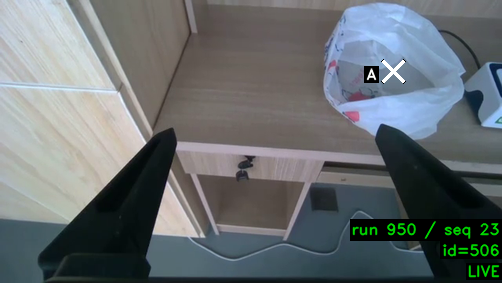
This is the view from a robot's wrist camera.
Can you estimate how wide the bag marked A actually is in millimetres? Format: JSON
{"estimate_mm": 244}
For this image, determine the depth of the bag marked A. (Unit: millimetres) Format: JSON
{"estimate_mm": 560}
